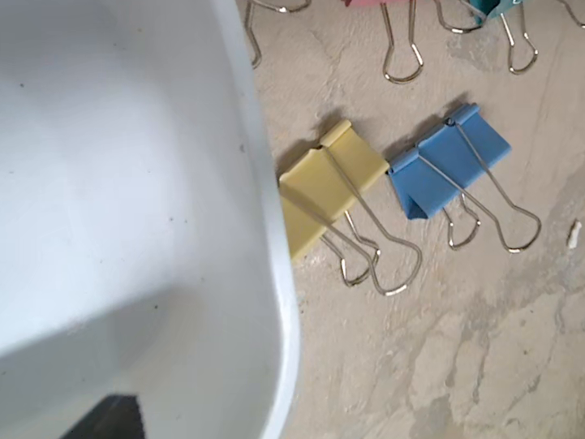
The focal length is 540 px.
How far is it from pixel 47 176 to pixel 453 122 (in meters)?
0.151

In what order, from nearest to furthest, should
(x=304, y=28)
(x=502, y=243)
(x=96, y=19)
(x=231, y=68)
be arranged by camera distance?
(x=231, y=68) < (x=96, y=19) < (x=304, y=28) < (x=502, y=243)

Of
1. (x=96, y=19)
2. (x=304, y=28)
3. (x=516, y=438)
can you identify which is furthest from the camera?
(x=516, y=438)

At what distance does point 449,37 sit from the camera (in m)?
0.218

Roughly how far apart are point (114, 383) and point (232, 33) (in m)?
0.122

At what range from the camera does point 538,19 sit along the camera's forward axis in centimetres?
23.6

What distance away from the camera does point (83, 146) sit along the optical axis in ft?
0.567

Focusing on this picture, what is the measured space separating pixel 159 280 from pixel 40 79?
0.226 feet

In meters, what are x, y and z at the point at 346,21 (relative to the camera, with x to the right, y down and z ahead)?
(0.020, -0.071, 0.198)

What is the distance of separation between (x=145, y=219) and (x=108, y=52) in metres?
0.050

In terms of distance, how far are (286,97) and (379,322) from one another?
0.329 ft

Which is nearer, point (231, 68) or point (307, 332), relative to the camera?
point (231, 68)

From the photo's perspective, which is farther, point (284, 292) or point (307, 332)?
point (307, 332)

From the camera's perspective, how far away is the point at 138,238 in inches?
7.36

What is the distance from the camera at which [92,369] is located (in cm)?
19.2

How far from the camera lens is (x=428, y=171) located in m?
0.222

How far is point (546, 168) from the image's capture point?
0.261m

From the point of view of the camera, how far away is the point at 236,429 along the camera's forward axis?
0.518ft

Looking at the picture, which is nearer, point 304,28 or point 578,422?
point 304,28

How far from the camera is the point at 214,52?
0.125 m

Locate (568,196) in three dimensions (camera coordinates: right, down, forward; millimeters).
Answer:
(146, -11, 272)

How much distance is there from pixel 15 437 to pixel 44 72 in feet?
0.331

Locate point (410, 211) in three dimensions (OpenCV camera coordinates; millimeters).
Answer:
(50, -4, 229)
